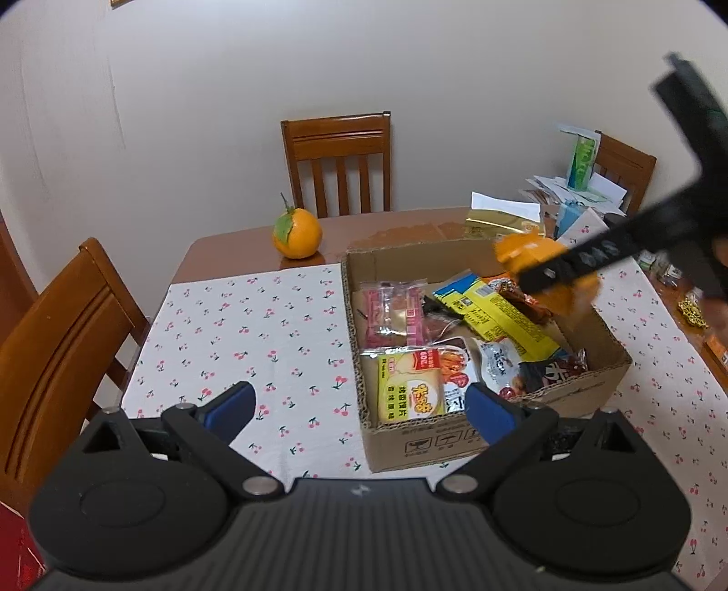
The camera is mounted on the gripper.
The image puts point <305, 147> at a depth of 109 centimetres.
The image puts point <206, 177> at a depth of 116 centimetres.
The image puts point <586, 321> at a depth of 31 centimetres.
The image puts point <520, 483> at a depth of 6 centimetres.
